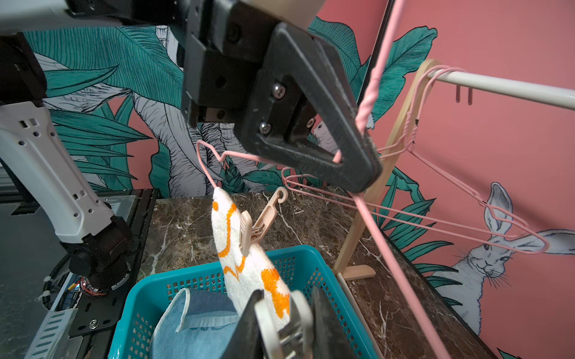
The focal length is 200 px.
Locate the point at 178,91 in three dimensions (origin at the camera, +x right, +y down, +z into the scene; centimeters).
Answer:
(-29.5, -23.9, 55.4)

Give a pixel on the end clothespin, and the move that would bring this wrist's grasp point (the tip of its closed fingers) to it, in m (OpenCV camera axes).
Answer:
(300, 314), offset (0.005, -0.006, -0.021)

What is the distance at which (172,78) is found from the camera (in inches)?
21.08

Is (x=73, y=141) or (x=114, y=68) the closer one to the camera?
(x=114, y=68)

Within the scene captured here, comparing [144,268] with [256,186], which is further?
[256,186]

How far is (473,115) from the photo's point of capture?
47.5 cm

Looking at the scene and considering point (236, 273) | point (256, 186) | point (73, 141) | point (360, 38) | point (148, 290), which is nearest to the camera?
point (236, 273)

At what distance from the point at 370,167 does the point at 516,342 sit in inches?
25.51

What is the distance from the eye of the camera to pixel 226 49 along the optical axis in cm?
9.1

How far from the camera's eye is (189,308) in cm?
33.8

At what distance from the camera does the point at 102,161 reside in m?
0.587

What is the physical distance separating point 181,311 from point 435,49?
0.828 meters

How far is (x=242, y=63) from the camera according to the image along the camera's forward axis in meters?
0.105

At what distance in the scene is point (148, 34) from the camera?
47.4cm

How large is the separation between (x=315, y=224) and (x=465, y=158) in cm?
42.9

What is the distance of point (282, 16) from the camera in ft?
0.342

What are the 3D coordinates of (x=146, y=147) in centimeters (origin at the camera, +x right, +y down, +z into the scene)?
(-41.7, -10.4, 60.4)

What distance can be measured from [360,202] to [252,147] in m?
0.070
